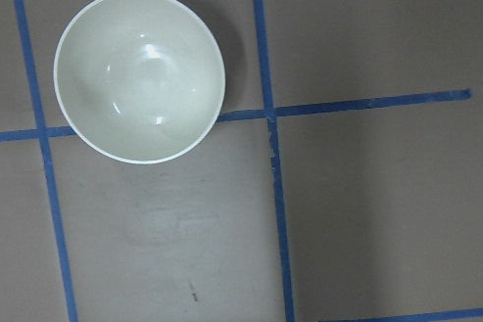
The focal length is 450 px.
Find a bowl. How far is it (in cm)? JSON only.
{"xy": [140, 65], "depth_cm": 43.5}
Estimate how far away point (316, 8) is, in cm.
41.7
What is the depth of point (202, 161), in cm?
45.2
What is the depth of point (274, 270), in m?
0.472
